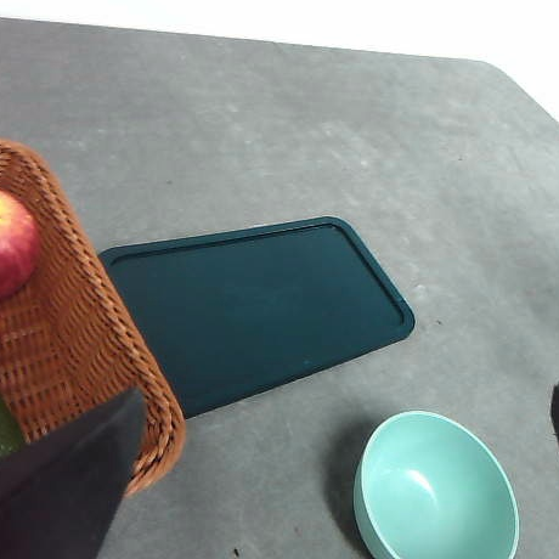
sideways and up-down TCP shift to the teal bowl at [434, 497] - 6.3 cm right / 24.1 cm down
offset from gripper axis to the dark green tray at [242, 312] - 9.5 cm left / 13.3 cm down
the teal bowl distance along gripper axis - 22.9 cm
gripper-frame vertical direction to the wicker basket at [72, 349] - down
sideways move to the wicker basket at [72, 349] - 18.9 cm left
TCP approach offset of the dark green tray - 32.9 cm
